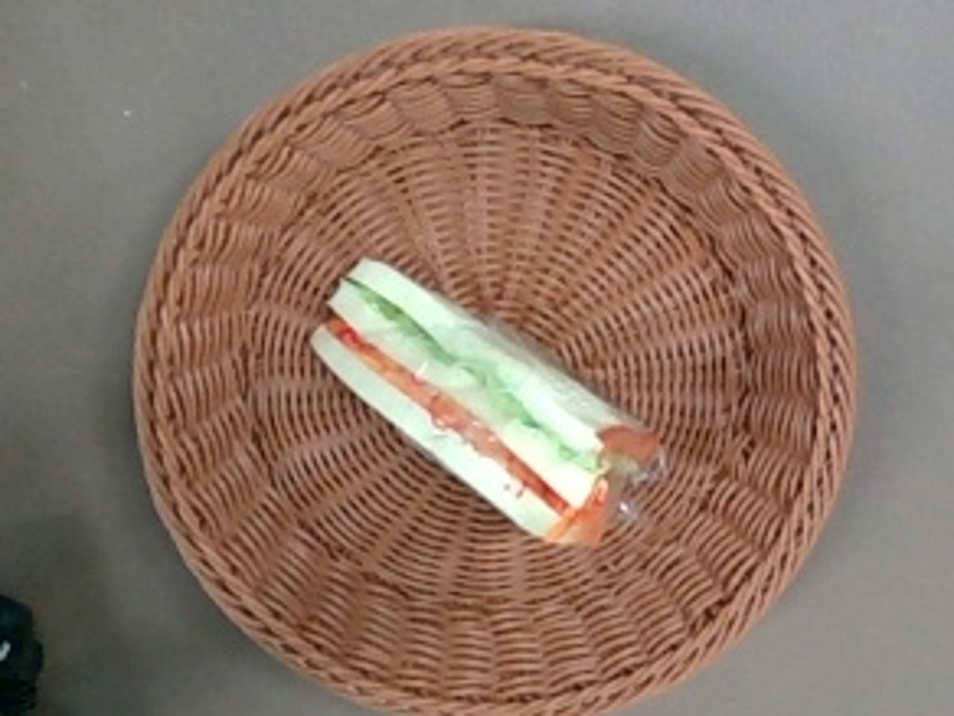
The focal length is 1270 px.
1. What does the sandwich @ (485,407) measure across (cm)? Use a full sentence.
The span of the sandwich @ (485,407) from edge to edge is 5.5 cm.
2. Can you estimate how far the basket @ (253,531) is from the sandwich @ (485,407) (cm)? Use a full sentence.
In the real scene, the sandwich @ (485,407) and the basket @ (253,531) are separated by 13.9 cm, point to point.
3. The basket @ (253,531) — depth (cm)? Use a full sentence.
Relative to the camera, the basket @ (253,531) sits at a depth of 54.7 cm.
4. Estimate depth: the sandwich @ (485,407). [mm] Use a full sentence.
In this image, the depth of the sandwich @ (485,407) is roughly 472 mm.
